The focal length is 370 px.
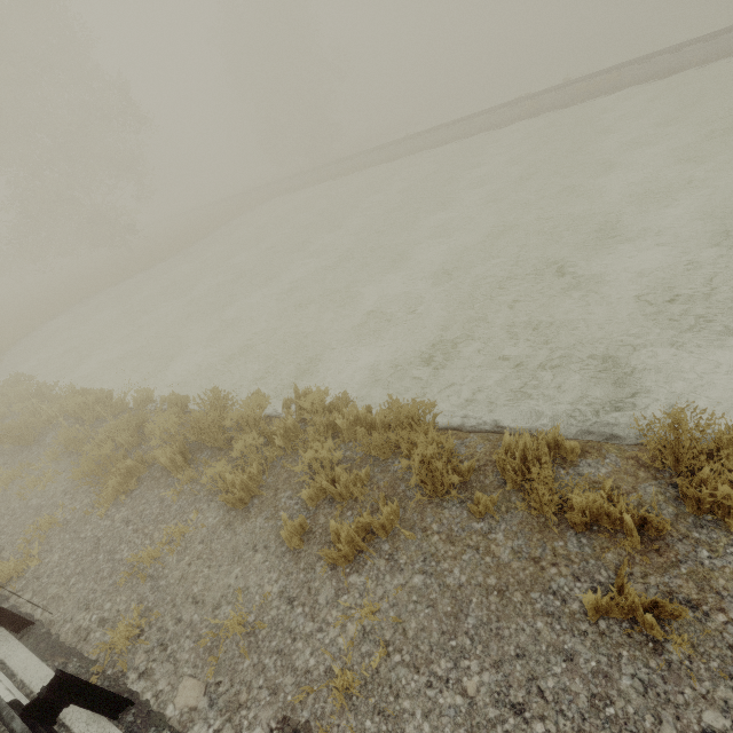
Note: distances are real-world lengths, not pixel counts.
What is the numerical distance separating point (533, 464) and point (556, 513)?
1.57ft

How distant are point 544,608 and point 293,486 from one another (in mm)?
2916

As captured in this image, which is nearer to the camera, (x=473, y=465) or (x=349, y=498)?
(x=473, y=465)

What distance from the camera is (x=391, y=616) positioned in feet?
9.80

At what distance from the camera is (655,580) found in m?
2.71

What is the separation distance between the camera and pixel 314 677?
9.54ft

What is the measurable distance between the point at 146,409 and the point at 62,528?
9.94 feet

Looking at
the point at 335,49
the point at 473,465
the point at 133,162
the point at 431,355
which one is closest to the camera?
the point at 473,465

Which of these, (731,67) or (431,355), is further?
(731,67)

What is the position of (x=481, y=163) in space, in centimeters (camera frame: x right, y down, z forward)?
(621, -1097, 1978)

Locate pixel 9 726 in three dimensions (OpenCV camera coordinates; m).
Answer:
(-2.39, 2.41, 2.46)

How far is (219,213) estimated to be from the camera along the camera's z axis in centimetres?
3291

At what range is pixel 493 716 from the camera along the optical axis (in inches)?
95.1

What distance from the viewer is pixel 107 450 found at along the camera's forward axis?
18.0ft

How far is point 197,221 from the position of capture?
33375mm

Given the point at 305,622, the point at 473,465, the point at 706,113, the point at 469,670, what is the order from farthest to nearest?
the point at 706,113 → the point at 473,465 → the point at 305,622 → the point at 469,670

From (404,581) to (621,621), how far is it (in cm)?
161

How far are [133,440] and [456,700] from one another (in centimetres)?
625

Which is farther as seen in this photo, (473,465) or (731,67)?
(731,67)

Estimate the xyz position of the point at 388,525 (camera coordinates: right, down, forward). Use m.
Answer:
(0.22, 1.56, 3.62)

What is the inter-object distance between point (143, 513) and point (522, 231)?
34.9 feet

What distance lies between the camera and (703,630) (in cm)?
242

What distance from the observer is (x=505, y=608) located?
287 centimetres
